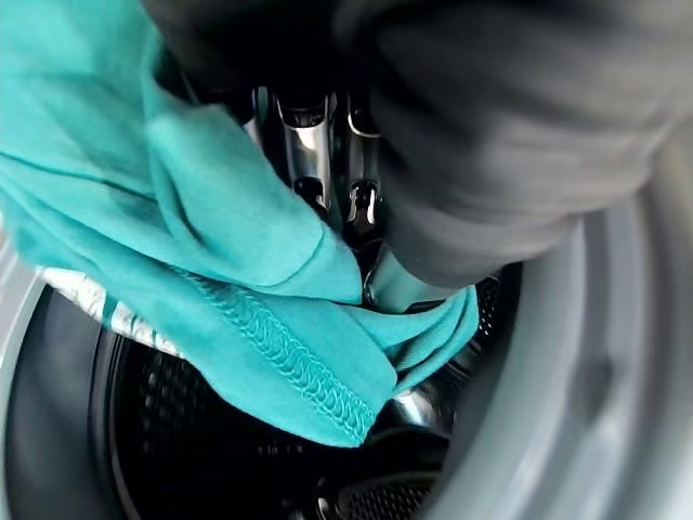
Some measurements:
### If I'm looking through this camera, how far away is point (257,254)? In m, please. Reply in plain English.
From the viewpoint of this photo, point (257,254) is 0.069 metres away.

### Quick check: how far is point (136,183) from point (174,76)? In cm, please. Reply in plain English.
From point (136,183) to point (174,76) it is 2.4 centimetres.

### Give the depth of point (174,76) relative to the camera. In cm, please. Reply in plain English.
Along the camera's viewing axis, point (174,76) is 7.0 centimetres out.

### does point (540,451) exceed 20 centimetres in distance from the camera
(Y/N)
N

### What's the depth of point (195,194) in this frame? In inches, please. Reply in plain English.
The camera sees point (195,194) at a depth of 2.6 inches.

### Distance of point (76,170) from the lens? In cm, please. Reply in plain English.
Point (76,170) appears at a camera distance of 7.4 centimetres.

